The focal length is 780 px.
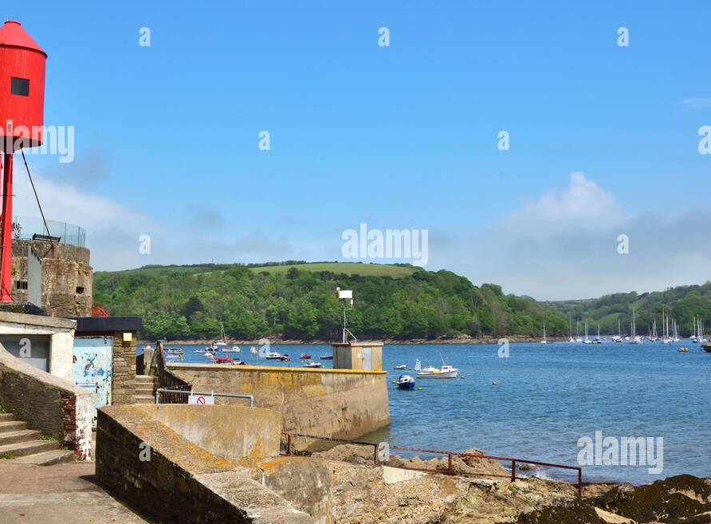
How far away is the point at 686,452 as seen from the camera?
37297 millimetres

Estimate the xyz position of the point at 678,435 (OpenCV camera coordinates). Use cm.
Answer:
(1873, 1002, 4404)

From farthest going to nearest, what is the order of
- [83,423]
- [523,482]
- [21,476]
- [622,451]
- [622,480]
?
[622,451], [622,480], [523,482], [83,423], [21,476]

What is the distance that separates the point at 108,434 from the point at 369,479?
29.8 ft

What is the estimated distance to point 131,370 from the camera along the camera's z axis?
86.6ft

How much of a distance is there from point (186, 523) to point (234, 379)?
981 inches

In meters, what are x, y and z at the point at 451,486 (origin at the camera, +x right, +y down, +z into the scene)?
(2.34, 5.47, 18.68)

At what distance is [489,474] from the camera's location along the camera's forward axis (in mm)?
23912

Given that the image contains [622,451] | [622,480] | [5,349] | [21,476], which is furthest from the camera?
[622,451]

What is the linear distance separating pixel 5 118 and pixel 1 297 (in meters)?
5.72

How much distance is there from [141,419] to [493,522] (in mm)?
8240

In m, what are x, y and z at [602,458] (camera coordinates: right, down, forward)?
(11.40, 9.06, 35.08)

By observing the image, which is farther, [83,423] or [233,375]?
[233,375]

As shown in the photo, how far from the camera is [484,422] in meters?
51.0

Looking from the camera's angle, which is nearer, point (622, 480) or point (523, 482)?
point (523, 482)

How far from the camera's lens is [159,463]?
30.3 feet

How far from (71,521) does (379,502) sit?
29.1ft

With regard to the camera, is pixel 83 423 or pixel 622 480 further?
pixel 622 480

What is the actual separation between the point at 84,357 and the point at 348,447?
40.1 feet

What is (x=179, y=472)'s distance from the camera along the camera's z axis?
878 centimetres

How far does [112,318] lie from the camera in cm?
2460

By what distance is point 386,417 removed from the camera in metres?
44.3

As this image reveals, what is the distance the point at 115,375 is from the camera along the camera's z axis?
2592cm
